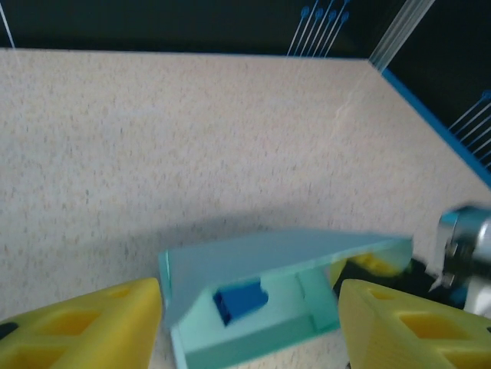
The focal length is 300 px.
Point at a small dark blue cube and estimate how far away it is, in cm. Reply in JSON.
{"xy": [239, 300], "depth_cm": 28.0}
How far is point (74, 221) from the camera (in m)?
0.305
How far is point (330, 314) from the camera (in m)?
0.294
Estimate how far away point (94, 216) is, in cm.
31.5
